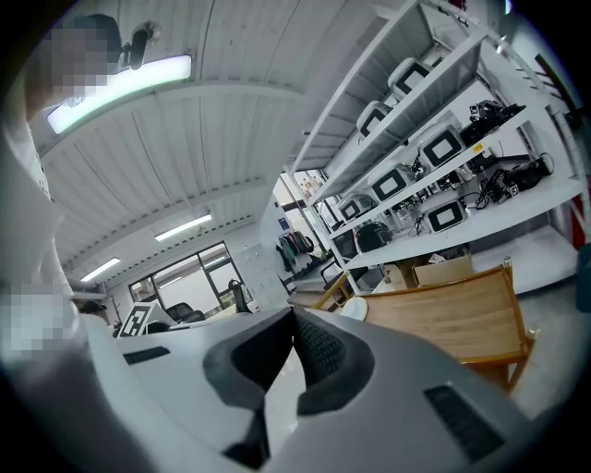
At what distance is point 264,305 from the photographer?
3.671 meters

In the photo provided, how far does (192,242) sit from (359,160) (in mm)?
4582

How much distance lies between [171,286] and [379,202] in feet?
17.497

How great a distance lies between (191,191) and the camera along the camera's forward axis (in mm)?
2145

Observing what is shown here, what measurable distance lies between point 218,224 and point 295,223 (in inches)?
112.90

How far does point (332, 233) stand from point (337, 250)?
20.9 centimetres

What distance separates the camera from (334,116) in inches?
37.22

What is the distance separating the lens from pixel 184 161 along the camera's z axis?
1522 mm

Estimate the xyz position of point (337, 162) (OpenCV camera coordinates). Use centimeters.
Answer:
(56.3, -101.9, 161.6)

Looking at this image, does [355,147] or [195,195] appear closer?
[355,147]

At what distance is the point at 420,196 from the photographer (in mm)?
3206

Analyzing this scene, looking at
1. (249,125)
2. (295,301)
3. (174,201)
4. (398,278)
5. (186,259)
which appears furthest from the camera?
(186,259)

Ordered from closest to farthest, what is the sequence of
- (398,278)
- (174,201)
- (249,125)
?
(398,278), (249,125), (174,201)

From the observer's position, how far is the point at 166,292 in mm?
3282

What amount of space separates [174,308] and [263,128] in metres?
2.633

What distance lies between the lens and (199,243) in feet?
12.661

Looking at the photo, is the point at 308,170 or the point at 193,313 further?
the point at 308,170

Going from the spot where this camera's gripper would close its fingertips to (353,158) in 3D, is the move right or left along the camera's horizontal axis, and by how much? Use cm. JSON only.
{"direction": "right", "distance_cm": 44.0}

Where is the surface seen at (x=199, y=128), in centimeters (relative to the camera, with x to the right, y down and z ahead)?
(-115.3, -138.7, 125.4)

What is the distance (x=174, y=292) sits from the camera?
133.07 inches

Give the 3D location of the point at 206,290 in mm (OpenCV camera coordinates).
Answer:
(-2685, 1512, 3788)

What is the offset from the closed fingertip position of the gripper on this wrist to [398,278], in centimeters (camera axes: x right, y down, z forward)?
(91.9, 27.0, 92.7)

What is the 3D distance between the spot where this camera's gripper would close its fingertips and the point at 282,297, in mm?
4108

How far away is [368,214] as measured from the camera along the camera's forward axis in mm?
985

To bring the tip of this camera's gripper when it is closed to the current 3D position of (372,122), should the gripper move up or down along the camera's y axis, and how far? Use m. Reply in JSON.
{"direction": "up", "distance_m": 0.917}

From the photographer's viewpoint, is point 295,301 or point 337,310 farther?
point 295,301

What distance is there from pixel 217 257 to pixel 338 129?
14.732ft
